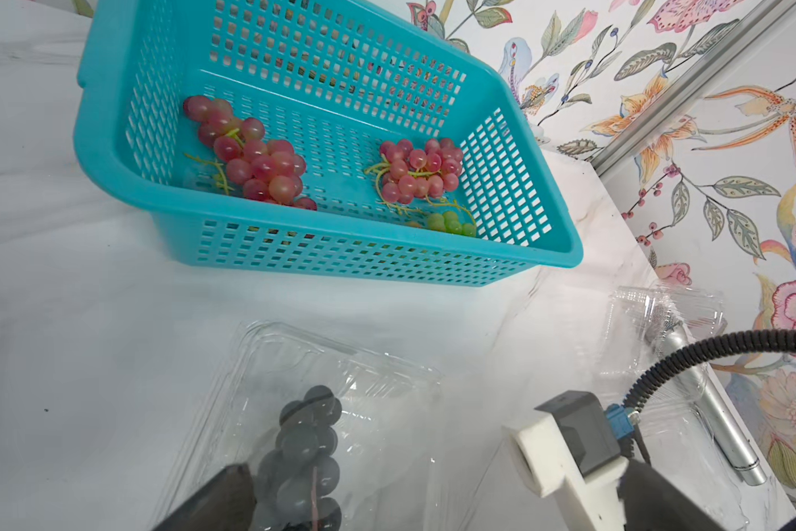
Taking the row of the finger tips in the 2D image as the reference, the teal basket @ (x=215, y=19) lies above it.
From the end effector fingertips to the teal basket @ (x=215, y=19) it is 384 millimeters.
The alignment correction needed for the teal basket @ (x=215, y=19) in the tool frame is 188 millimeters to the left and 119 millimeters up.
